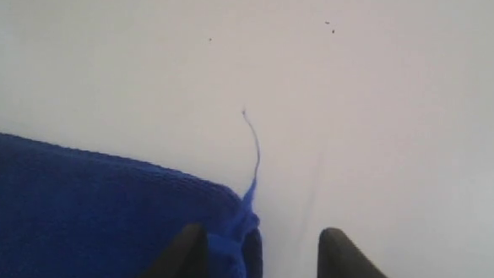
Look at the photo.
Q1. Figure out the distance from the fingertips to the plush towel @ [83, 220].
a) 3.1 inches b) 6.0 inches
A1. a)

